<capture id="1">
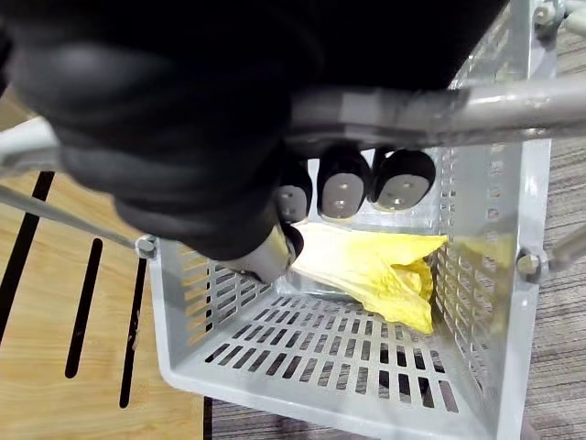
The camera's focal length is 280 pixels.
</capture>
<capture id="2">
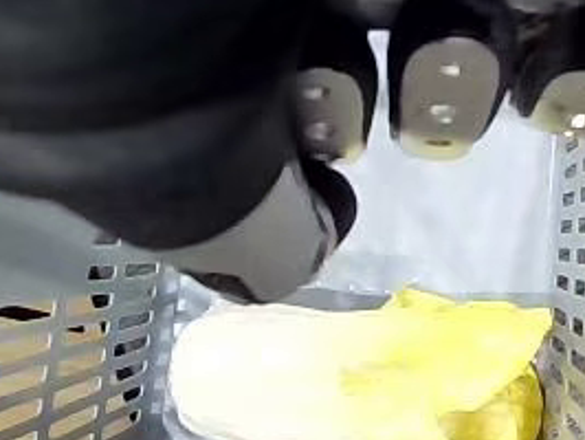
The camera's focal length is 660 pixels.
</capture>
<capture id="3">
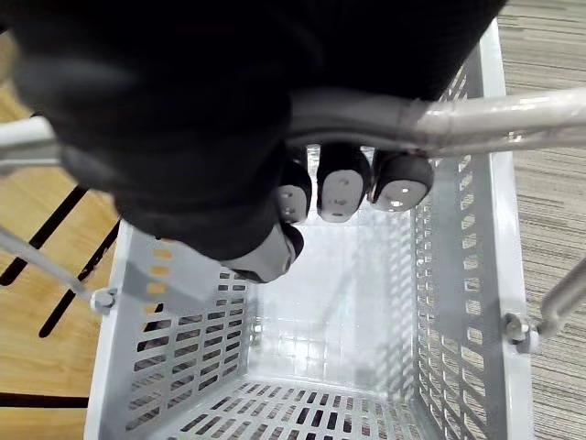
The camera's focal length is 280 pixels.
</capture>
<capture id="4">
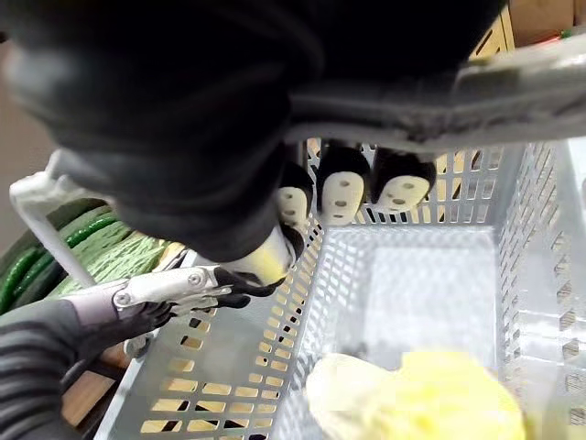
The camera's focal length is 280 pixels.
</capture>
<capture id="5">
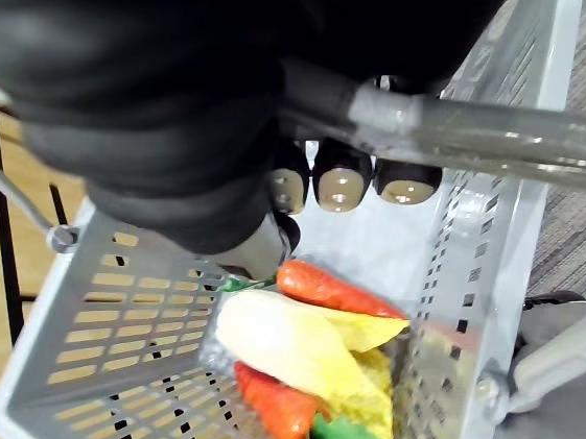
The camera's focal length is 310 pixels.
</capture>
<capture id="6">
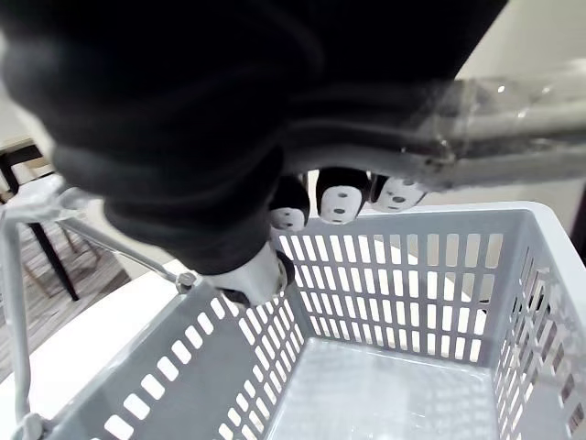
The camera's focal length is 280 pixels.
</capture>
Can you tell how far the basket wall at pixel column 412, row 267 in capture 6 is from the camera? 27.0 cm
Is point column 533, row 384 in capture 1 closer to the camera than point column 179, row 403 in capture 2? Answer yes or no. no
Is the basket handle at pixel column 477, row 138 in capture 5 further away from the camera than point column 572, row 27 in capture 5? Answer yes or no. no
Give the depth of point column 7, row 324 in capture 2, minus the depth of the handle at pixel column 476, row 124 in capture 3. 20.8 cm
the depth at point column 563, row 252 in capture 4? 15.9 cm
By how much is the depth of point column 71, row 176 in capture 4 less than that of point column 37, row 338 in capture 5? 12.4 cm
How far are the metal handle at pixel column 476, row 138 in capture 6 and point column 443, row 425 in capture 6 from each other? 33.8 cm
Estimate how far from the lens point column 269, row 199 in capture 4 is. 7.4 cm
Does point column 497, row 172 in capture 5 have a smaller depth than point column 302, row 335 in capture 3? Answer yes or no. yes
